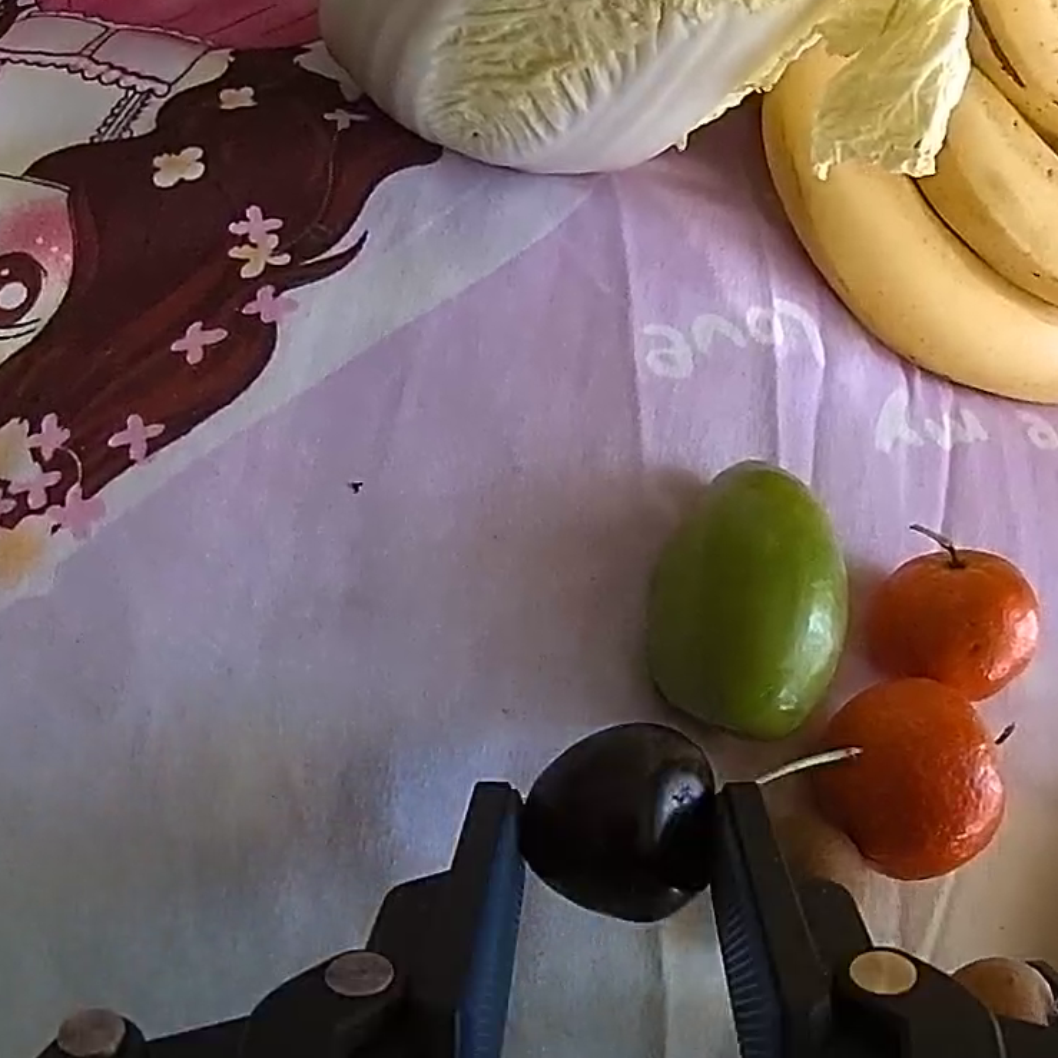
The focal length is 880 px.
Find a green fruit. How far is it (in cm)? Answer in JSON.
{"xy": [750, 586], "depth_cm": 15.0}
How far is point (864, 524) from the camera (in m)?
0.200
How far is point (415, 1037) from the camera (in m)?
0.072
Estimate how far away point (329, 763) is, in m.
0.141
